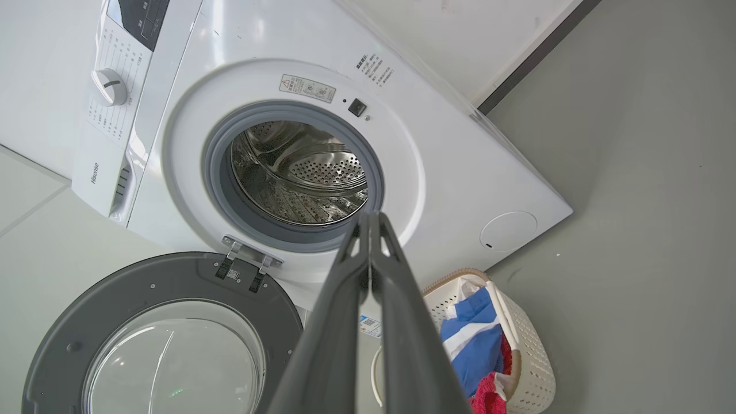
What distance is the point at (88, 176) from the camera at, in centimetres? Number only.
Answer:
53.1
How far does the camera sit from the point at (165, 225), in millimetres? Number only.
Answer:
578
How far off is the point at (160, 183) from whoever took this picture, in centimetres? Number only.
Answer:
52.0
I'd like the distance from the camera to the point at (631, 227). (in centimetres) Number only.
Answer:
47.5
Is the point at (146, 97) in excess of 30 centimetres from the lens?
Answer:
yes
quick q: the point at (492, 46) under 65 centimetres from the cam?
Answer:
no
